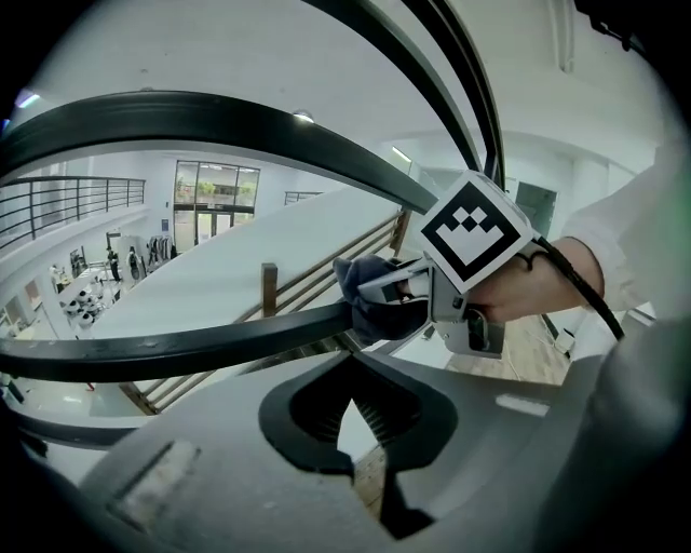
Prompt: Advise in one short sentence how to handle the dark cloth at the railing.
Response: Grip the cloth firmly and slide it along the rail to wipe it.

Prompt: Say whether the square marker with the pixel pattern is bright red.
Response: No, it's black and white.

Prompt: Relative to the camera, is the cloth seen at (377, 320) nearer than pixel (257, 196)?
Response: yes

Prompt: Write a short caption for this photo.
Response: Wiping a dark railing above a bright hall

